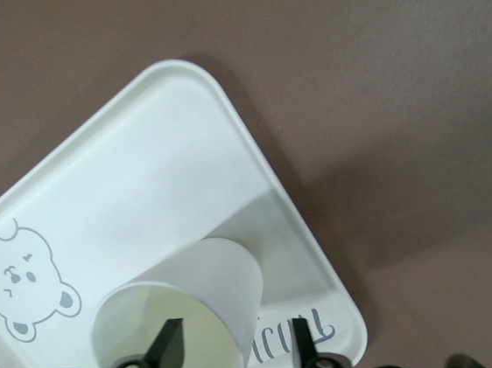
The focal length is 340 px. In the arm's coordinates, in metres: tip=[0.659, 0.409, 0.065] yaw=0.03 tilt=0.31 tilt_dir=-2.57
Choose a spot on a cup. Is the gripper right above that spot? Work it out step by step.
Cup: pixel (226, 275)
Spot straight below the gripper: (258, 291)
Error right in the image ≈ -0.007 m
Error up in the image ≈ 0.026 m
Image right, in the arm's axes = (cos(yaw), sin(yaw)) = (cos(0.03), sin(0.03)) = (1.000, 0.030)
Image up, in the arm's axes = (-sin(yaw), cos(yaw)) = (-0.030, 1.000)
Move = error right × image right + error up × image up = -0.007 × (1.000, 0.030) + 0.026 × (-0.030, 1.000) = (-0.008, 0.026) m
New position = tip + move = (0.659, 0.409) + (-0.008, 0.026) = (0.651, 0.435) m
Distance to move = √((-0.008)² + 0.026²) = 0.027 m
Lined up (within 0.02 m)? 0.027 ≥ 0.02, so no
